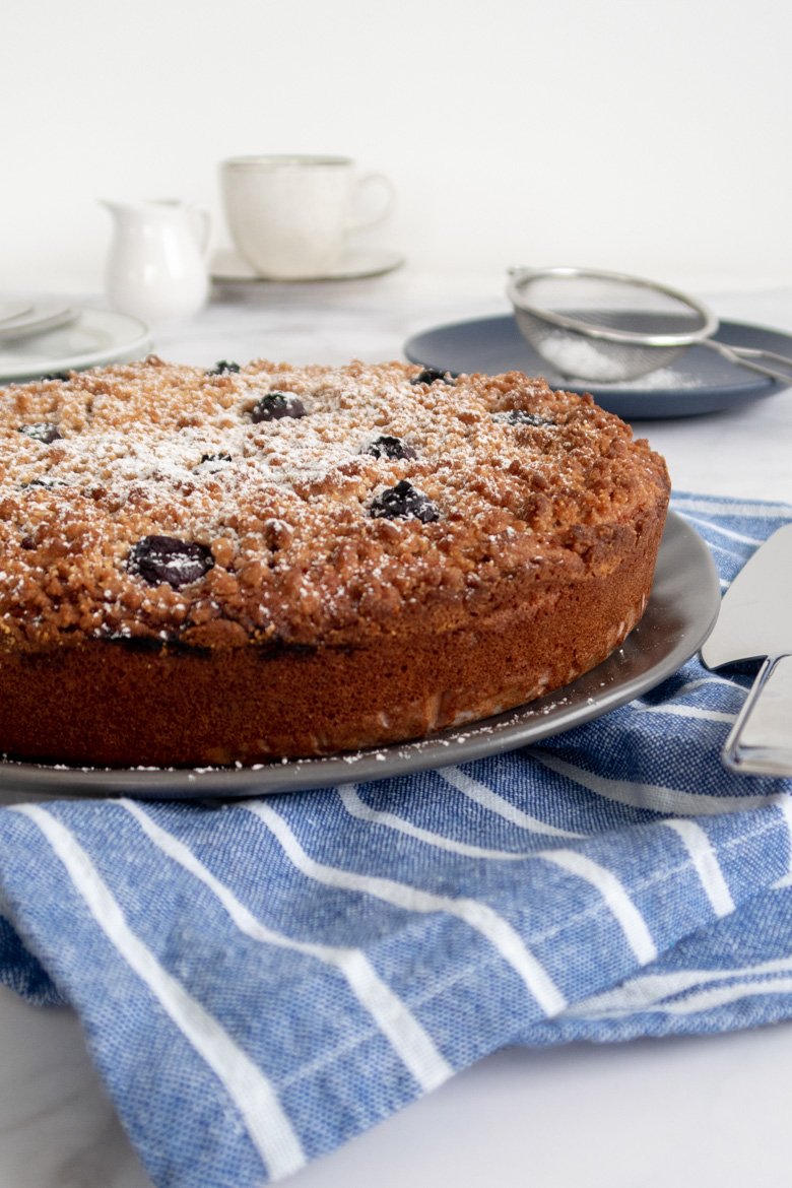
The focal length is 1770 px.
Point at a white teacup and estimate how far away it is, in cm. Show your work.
Location: (295, 210)
Edge pixels: (225, 216), (392, 203)
Span in the image = √((392 − 225)² + (216 − 203)²) = 168 px
Real span ≈ 11.3 cm
Distance from the camera = focal length × real span ÷ span in the image = 1770 × 11.3 ÷ 168 = 119.1 cm
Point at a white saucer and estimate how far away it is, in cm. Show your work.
Location: (341, 271)
Edge pixels: (210, 271), (403, 261)
Span in the image = √((403 − 210)² + (271 − 261)²) = 193 px
Real span ≈ 13.7 cm
Distance from the camera = focal length × real span ÷ span in the image = 1770 × 13.7 ÷ 193 = 125.6 cm
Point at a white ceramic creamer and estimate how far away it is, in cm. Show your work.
Location: (158, 259)
Edge pixels: (156, 321), (158, 200)
Span in the image = √((158 − 156)² + (321 − 200)²) = 121 px
Real span ≈ 7.8 cm
Distance from the camera = focal length × real span ÷ span in the image = 1770 × 7.8 ÷ 121 = 114.1 cm
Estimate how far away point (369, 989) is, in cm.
59.7
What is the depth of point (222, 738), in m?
0.658
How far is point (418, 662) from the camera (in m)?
0.665
